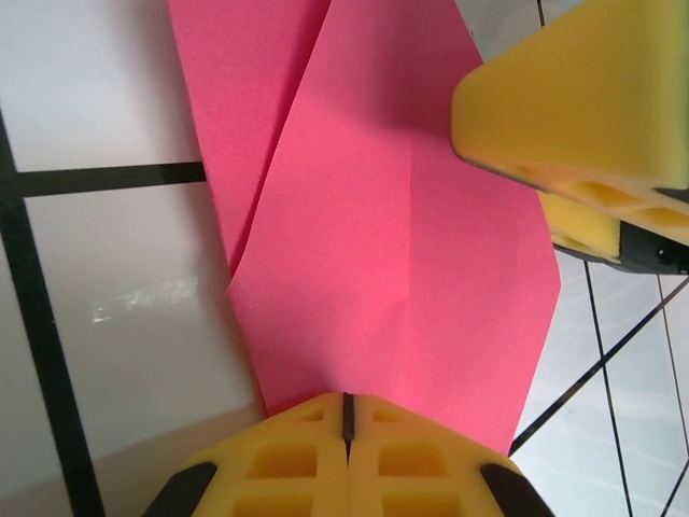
> Camera distance of the spot at pixel 503,498, in centimetres? Number only.
5.6
> Straight-line distance, the spot at pixel 206,413 to the spot at pixel 251,153, in centimetres? Number only.
5.1
> Is the spot at pixel 530,126 out past 3 cm from the camera?
yes
> How far is the spot at pixel 42,297 to the spot at pixel 264,110, in centimetres? Number only.
5.1
> For this image, is the spot at pixel 264,110 less than 4 cm away from the camera?
no
> Give me the depth of the spot at pixel 42,297. (in centimetres) Number only.
6.6
> the depth at the spot at pixel 109,73, in centimetres? Number only.
7.5
